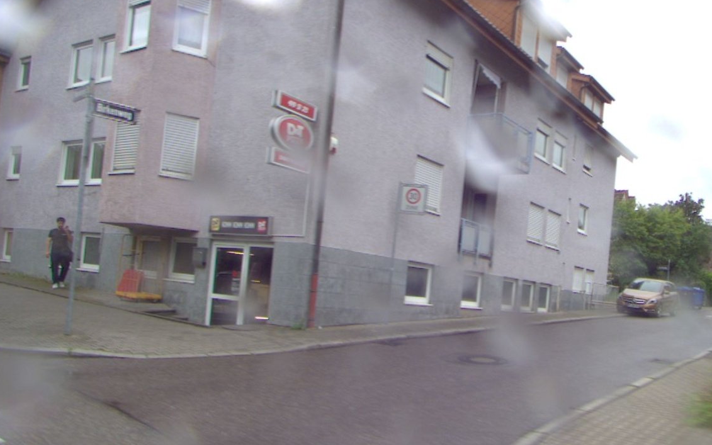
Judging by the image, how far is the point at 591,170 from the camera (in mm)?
28470

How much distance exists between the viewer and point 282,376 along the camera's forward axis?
27.3 ft

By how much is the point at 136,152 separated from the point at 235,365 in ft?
25.2

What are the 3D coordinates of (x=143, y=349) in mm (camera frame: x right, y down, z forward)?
(-3076, 1810, 9553)

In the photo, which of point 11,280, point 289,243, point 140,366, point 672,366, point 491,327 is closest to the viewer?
point 140,366

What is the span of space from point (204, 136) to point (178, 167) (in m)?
0.90

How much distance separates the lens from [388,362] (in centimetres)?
991

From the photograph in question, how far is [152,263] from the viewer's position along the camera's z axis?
16.2 m

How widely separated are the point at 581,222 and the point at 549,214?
25.5ft

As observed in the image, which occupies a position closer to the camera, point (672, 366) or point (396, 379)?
point (396, 379)

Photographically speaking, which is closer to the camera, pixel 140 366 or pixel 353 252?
pixel 140 366

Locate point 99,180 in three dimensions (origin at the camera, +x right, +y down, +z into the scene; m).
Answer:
(-6.94, -1.04, 18.57)

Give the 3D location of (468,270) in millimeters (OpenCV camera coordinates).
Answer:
(3223, 1324, 17490)

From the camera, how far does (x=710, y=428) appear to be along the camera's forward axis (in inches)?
241

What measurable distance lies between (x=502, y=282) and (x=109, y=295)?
35.6ft

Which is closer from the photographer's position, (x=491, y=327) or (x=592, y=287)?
(x=491, y=327)

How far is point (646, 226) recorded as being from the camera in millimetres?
39023

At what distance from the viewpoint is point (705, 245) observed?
127ft

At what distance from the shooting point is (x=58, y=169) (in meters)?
19.9

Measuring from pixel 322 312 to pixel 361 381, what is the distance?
16.4 ft

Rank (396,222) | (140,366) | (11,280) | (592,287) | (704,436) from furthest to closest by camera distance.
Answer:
(592,287), (11,280), (396,222), (140,366), (704,436)

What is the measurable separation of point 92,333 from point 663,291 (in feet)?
73.1

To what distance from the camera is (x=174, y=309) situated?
15434 millimetres
